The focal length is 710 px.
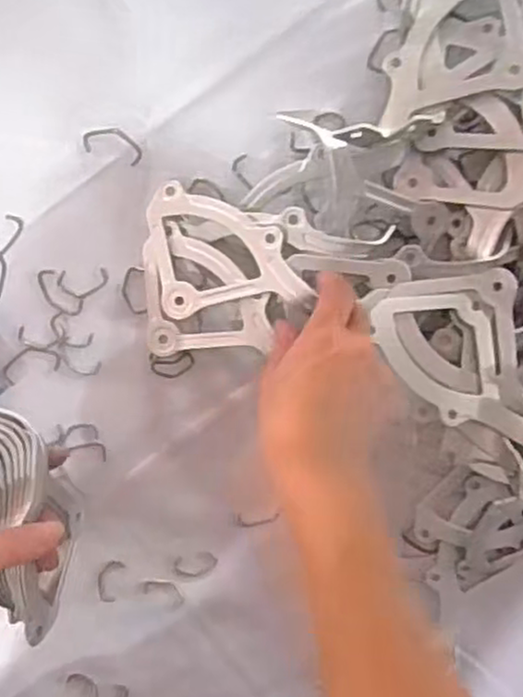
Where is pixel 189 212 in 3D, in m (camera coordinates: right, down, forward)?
(-0.049, -0.090, 0.471)

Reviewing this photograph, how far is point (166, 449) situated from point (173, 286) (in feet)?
0.378

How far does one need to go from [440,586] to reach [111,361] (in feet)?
0.954

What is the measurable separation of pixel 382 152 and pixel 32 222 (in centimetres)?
23.2

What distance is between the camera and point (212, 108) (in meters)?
0.479

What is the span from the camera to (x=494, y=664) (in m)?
0.537

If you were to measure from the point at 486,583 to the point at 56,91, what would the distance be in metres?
0.461

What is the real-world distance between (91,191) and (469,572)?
0.385 meters

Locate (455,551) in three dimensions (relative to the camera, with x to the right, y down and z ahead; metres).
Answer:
(0.140, 0.149, 0.528)

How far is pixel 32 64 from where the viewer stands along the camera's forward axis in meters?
0.459

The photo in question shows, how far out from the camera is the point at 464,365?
18.73 inches

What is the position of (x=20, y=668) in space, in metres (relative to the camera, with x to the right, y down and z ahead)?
(-0.179, 0.238, 0.495)

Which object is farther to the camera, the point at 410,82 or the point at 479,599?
the point at 479,599

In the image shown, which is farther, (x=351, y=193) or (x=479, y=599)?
(x=479, y=599)

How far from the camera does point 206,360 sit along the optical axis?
0.493m

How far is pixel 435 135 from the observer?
0.477m

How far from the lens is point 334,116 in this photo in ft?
1.602

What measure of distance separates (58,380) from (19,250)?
3.64 inches

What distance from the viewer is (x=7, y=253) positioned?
46.6 cm

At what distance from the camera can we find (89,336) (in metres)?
0.481

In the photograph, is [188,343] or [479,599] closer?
[188,343]
